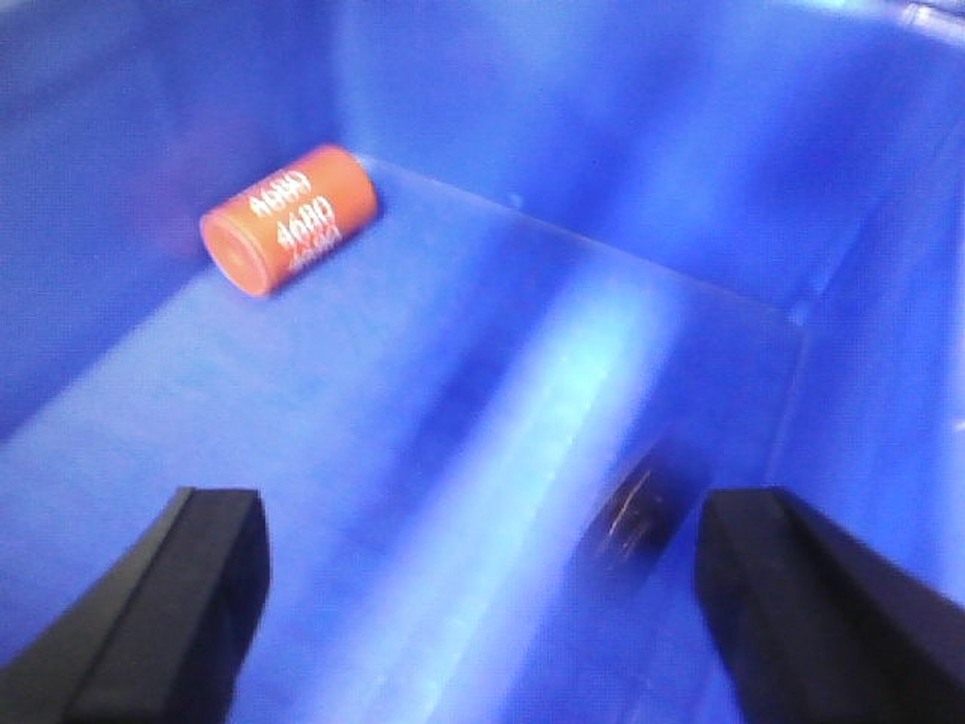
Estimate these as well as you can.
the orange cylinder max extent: 8.9 cm
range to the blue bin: 41.5 cm
